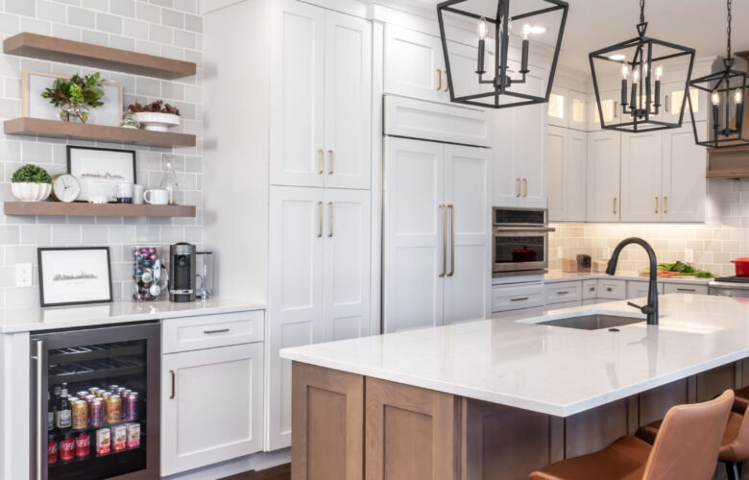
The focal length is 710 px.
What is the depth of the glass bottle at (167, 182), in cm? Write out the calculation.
Endpoints: (164, 154), (172, 205)
True span ≈ 28.5 cm
Span in the image = sqrt((172 - 164)^2 + (205 - 154)^2) = 52 px
Depth = focal length * true span / span in the image = 710 * 28.5 / 52 = 389.1 cm
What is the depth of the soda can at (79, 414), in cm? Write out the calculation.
Endpoints: (79, 399), (79, 430)
True span ≈ 13.9 cm
Span in the image = 430 - 399 = 31 px
Depth = focal length * true span / span in the image = 710 * 13.9 / 31 = 318.4 cm
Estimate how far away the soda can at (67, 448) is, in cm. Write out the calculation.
Endpoints: (66, 434), (66, 462)
True span ≈ 12.5 cm
Span in the image = 462 - 434 = 28 px
Depth = focal length * true span / span in the image = 710 * 12.5 / 28 = 317.0 cm
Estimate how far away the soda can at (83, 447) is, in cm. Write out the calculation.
Endpoints: (82, 433), (83, 458)
True span ≈ 11.4 cm
Span in the image = sqrt((83 - 82)^2 + (458 - 433)^2) = 25 px
Depth = focal length * true span / span in the image = 710 * 11.4 / 25 = 323.8 cm
